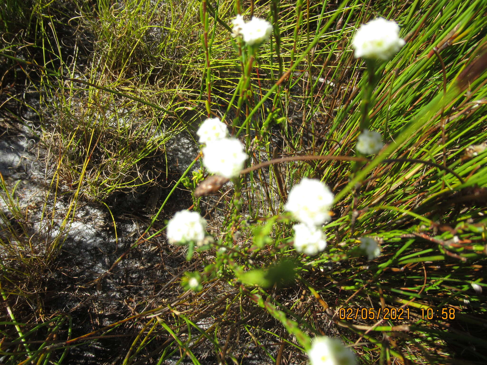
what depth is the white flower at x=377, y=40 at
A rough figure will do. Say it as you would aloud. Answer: Nine centimetres
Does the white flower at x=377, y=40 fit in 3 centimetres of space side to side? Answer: Yes
